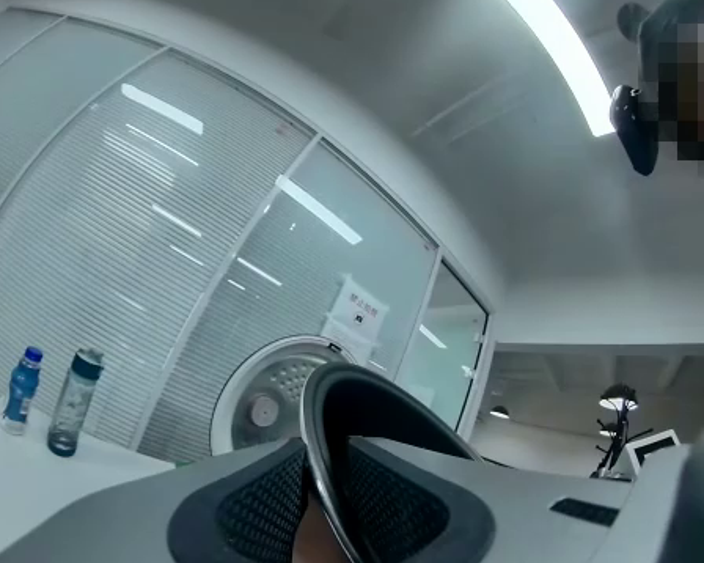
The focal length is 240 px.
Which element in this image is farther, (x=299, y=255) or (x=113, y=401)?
(x=299, y=255)

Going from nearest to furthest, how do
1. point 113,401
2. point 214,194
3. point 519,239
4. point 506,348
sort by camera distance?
1. point 113,401
2. point 214,194
3. point 506,348
4. point 519,239

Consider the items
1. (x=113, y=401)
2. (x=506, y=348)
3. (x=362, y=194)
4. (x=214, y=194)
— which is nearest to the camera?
(x=113, y=401)

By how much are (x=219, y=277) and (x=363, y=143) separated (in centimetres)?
124.1

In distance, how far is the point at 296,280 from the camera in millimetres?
1080

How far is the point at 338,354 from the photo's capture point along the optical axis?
14.30 inches

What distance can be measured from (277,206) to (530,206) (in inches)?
88.17

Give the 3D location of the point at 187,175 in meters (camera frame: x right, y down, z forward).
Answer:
(-0.695, -0.491, 0.876)

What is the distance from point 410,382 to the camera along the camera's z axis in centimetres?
146.3

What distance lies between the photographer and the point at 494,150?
5.854 ft

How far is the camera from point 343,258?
1.252 m

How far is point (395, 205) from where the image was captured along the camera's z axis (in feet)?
5.074

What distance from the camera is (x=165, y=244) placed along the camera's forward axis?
784mm

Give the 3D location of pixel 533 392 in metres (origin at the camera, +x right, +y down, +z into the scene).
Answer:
(3.803, 2.107, 3.980)

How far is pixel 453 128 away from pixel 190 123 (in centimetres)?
175.8

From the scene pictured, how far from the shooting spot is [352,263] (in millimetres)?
1279

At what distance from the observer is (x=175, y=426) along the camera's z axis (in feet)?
2.164

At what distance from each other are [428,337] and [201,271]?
4.726 ft

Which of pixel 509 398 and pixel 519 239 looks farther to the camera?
pixel 509 398

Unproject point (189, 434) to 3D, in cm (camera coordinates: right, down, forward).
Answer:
(-63.7, 58.9, 68.2)

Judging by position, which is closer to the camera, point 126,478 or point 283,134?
point 126,478

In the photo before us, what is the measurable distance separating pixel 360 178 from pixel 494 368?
4.675 metres

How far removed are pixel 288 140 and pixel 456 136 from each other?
1.275 metres
